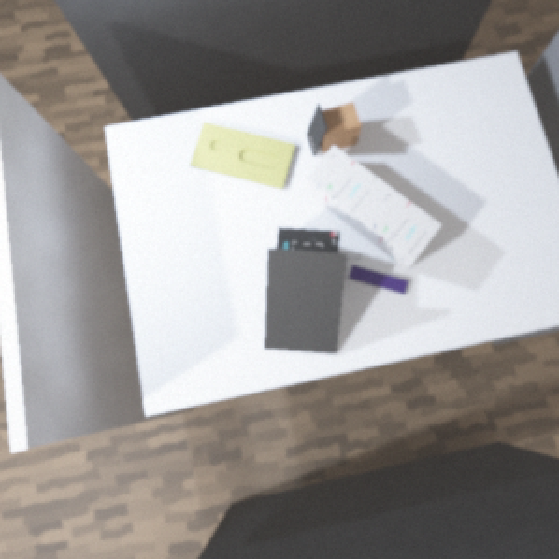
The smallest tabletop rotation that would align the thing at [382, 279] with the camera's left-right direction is 17 deg.
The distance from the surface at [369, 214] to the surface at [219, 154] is 315 millimeters.
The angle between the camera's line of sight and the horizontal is 79 deg.
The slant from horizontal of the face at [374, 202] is 0 deg.
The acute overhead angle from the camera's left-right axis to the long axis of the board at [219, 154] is 15 deg.
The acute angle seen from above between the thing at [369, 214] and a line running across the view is 39 deg.
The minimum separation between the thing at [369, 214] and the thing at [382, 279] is 20 millimeters.
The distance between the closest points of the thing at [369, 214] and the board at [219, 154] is 43 millimeters.
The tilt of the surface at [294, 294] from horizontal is 39 deg.
